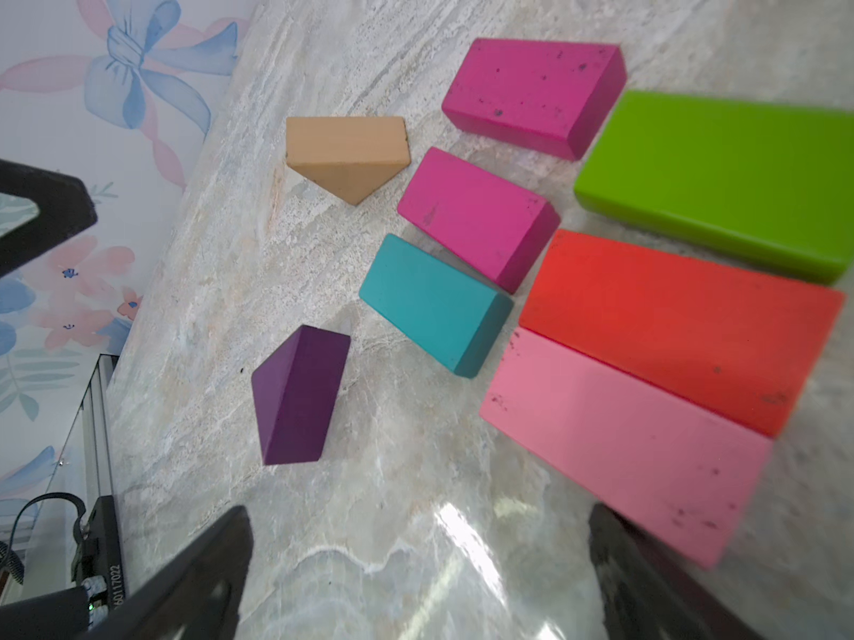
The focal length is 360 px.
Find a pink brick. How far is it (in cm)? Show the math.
Location: (670, 463)
Opposite edges: (595, 495), (646, 383)
Apparent size = sqrt((646 - 595)**2 + (495 - 383)**2) = 123 px
Real size ~ 2.9 cm
Distance from the camera = focal length * real size / apparent size = 360 * 2.9 / 123 = 8.5 cm
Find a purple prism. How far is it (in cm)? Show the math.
Location: (297, 378)
Opposite edges: (252, 386), (333, 406)
Apparent size = sqrt((333 - 252)**2 + (406 - 386)**2) = 83 px
Real size ~ 3.7 cm
Distance from the camera = focal length * real size / apparent size = 360 * 3.7 / 83 = 16.0 cm
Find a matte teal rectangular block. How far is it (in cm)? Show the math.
Location: (446, 310)
Opposite edges: (412, 340), (452, 267)
Apparent size = sqrt((452 - 412)**2 + (340 - 267)**2) = 83 px
Real size ~ 2.9 cm
Distance from the camera = focal length * real size / apparent size = 360 * 2.9 / 83 = 12.6 cm
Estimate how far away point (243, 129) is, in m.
0.318
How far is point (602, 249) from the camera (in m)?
0.098
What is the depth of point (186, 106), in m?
0.414
